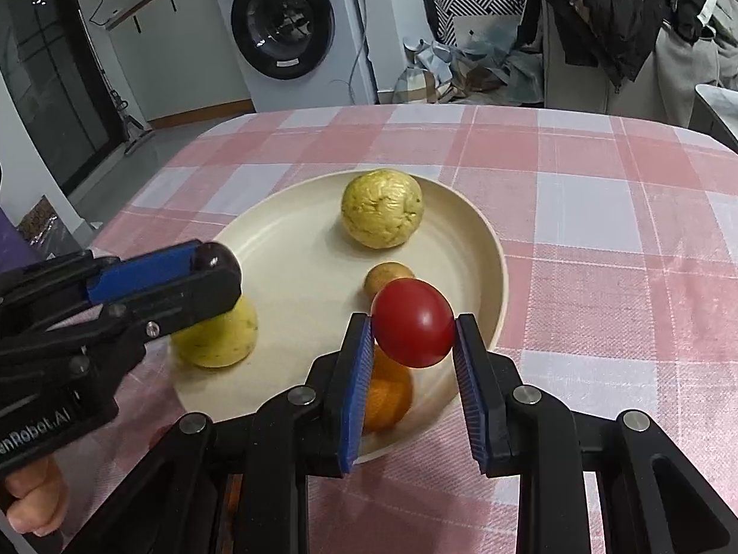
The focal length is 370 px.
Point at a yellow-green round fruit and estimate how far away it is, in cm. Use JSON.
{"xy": [382, 205], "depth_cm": 17.7}
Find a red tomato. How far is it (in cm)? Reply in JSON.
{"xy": [412, 321], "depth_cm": 9.7}
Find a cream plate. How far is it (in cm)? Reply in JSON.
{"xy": [303, 267], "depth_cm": 19.7}
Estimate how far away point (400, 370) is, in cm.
12.8
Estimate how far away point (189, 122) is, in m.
1.60
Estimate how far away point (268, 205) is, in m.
0.22
